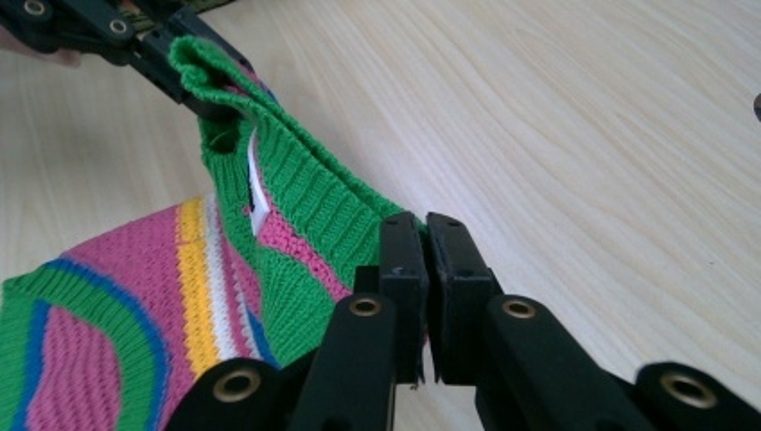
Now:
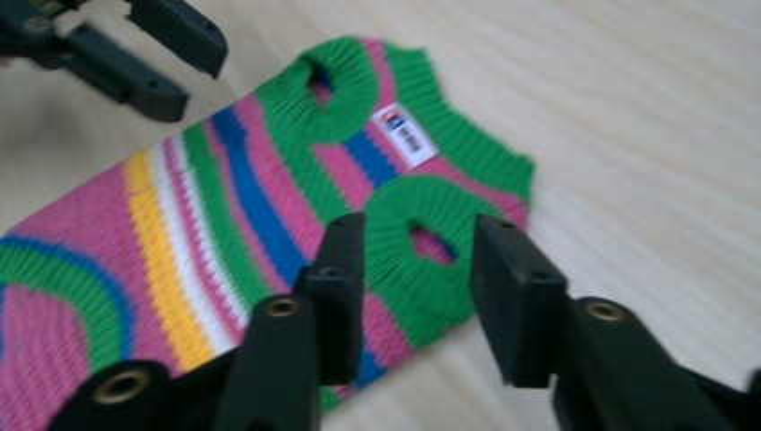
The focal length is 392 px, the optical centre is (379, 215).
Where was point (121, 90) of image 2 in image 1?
moved
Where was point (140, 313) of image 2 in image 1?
[175, 362]
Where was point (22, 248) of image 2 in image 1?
[72, 274]
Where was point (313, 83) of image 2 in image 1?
moved
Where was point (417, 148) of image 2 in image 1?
moved
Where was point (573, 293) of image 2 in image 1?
hidden
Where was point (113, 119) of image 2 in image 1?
[168, 156]
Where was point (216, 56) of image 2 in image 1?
moved
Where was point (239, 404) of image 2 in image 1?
on the gripper
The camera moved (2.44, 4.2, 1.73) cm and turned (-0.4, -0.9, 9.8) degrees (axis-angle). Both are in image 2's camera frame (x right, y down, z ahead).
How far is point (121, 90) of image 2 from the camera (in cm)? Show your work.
In image 1: it moved, so can't triangulate
Depth ≈ 15.1 cm
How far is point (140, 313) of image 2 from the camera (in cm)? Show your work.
In image 1: (175, 362)
Lens distortion: small
With the camera's turn undone = (175, 362) rotated by (0.4, 0.9, -9.8) degrees = (211, 389)
Disparity in y = 389 − 313 = 76 px
Pixels from centre = 389 − 215 = 174 px
Depth = (focal length × move down − pixels from centre × move ahead) / disparity = (392 × 4.2 − 174 × 1.73) / 76 = (1646.4 − 301.02) / 76 = 1345.38 / 76 = 17.7 cm
